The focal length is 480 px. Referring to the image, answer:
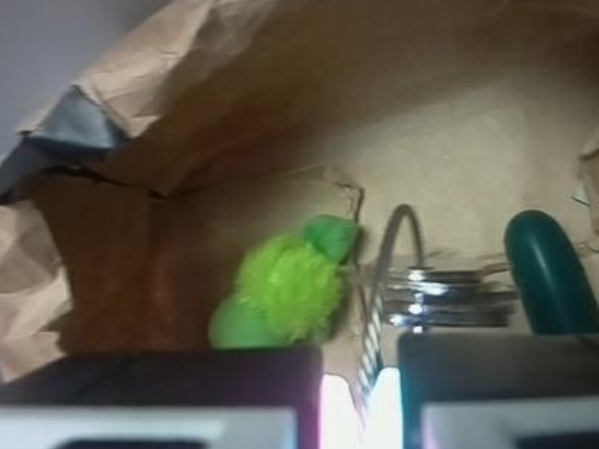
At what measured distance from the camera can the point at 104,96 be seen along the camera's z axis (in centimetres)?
14.4

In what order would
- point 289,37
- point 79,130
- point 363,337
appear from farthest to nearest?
1. point 363,337
2. point 289,37
3. point 79,130

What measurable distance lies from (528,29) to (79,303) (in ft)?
0.689

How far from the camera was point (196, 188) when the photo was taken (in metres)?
0.247

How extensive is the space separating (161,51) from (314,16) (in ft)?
0.177

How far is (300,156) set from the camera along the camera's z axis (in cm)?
23.0

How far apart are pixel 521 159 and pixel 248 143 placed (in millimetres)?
125

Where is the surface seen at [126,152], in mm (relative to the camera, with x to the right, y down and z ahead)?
(-68, -28, 191)

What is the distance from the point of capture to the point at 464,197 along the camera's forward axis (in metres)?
0.204

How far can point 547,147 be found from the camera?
193 millimetres

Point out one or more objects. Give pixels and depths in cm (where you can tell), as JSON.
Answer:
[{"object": "dark teal fob", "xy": [551, 283], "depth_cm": 15.4}, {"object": "silver keys", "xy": [446, 289]}]

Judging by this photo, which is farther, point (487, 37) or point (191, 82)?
point (487, 37)

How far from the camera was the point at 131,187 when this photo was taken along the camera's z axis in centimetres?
21.6

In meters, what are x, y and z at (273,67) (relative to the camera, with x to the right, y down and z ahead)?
(-0.011, -0.062, 0.191)

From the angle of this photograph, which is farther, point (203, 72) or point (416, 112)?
point (416, 112)

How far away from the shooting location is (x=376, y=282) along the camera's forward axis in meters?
0.210

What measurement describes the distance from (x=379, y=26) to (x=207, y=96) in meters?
0.073

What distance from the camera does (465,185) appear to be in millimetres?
204
